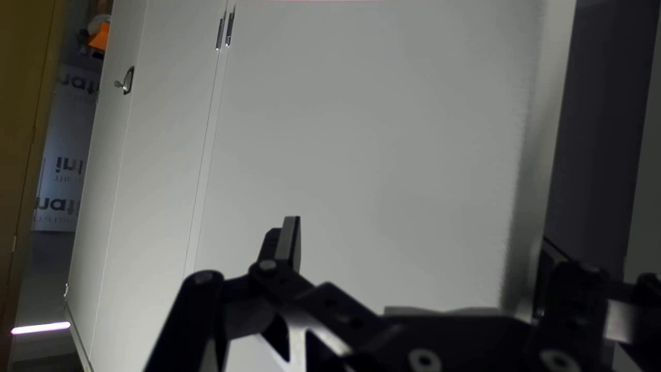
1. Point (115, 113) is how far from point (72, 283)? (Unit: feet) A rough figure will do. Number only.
3
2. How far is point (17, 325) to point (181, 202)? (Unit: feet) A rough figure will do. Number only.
8
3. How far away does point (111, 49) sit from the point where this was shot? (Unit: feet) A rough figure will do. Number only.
5
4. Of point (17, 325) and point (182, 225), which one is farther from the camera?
point (17, 325)
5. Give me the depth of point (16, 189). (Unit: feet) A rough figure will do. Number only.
7
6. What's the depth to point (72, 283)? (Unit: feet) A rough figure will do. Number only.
5
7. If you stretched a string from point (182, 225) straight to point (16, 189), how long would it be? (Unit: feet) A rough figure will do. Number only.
7
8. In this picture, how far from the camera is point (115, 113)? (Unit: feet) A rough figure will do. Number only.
5
